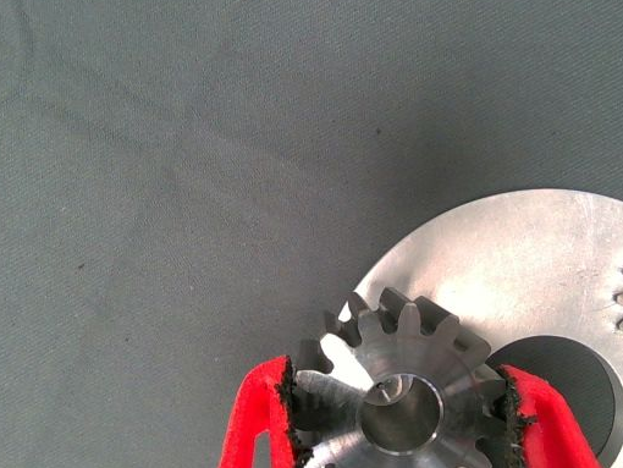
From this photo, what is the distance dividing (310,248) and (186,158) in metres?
0.05

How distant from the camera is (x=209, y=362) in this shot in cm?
14.8

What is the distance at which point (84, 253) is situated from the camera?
0.496 feet

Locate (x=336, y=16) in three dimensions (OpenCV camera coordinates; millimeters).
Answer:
(8, -65, 145)

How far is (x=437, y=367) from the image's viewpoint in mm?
86

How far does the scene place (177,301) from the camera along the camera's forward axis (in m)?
0.15

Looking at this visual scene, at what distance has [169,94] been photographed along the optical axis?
0.487ft

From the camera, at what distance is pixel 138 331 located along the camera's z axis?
0.15m

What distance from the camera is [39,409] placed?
15.3cm

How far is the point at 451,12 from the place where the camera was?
142mm

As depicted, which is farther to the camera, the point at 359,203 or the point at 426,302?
the point at 359,203

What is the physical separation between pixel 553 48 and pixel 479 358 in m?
0.10

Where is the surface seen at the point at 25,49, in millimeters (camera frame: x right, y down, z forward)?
(-86, -55, 152)

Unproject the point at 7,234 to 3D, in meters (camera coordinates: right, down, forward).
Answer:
(-0.094, 0.000, 0.154)

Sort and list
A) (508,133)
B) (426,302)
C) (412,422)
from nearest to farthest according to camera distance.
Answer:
1. (412,422)
2. (426,302)
3. (508,133)

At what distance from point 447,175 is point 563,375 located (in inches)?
2.80

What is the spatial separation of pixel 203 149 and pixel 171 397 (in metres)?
0.08

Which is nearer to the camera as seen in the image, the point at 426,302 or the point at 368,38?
the point at 426,302

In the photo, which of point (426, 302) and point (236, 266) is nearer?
point (426, 302)

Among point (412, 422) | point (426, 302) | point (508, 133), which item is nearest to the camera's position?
point (412, 422)

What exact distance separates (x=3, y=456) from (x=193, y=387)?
0.217 feet

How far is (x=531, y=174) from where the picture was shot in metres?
0.14

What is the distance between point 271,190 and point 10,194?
8.1 centimetres
